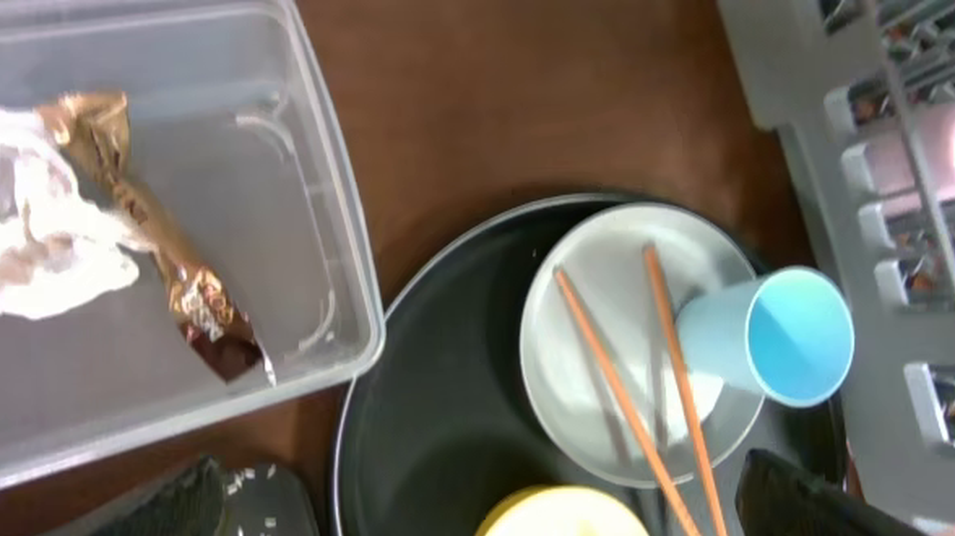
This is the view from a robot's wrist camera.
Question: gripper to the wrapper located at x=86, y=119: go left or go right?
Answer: left

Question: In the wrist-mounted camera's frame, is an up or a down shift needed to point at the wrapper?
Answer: up

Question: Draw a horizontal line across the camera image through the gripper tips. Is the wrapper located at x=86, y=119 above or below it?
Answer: above

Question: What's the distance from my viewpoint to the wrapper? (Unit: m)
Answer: 0.265

